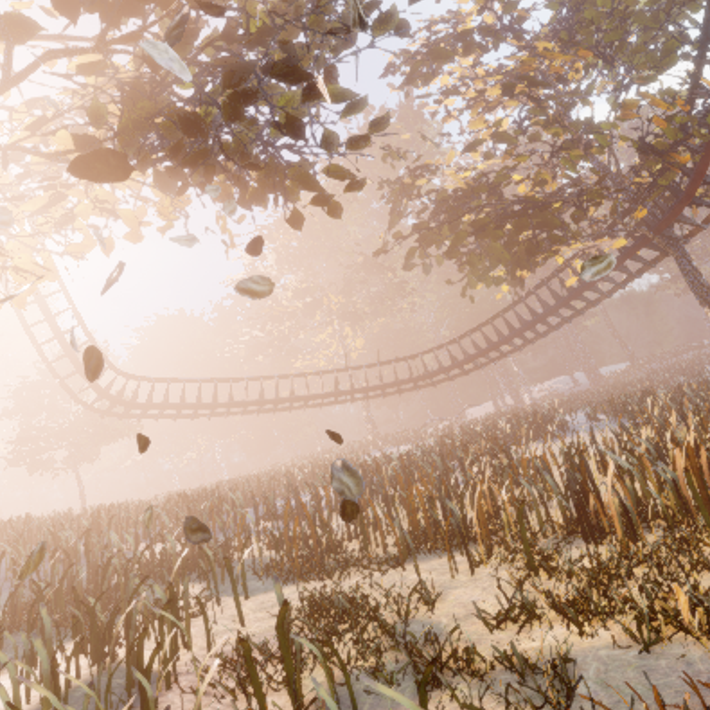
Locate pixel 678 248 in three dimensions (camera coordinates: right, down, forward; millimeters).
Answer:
(11378, -3914, 20975)

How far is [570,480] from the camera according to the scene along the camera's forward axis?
9426 mm

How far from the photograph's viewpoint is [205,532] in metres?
5.48

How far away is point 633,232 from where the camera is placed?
71.8 feet

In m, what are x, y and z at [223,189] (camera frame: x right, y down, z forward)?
(-2.08, -2.63, 8.65)

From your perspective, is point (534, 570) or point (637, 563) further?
point (534, 570)

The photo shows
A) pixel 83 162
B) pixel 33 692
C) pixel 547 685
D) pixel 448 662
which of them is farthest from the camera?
pixel 33 692

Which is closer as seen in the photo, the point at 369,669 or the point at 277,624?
the point at 277,624

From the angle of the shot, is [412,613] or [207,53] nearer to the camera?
[412,613]

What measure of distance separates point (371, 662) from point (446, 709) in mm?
1279

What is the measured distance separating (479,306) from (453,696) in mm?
65098

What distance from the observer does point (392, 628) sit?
6.62m

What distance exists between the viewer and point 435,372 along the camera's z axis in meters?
33.8

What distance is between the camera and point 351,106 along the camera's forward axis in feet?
22.7

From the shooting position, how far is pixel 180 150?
274 inches

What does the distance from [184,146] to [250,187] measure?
182cm

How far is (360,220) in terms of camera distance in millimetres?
58685

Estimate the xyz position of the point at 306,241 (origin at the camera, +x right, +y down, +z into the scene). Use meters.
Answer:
(-4.56, -10.61, 51.57)

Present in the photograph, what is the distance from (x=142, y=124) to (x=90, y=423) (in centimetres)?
3382

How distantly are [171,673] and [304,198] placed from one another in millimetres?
50988

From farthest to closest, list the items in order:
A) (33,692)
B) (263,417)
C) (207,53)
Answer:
(263,417) → (207,53) → (33,692)

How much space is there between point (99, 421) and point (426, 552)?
3042cm

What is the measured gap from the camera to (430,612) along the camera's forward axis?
25.1 ft
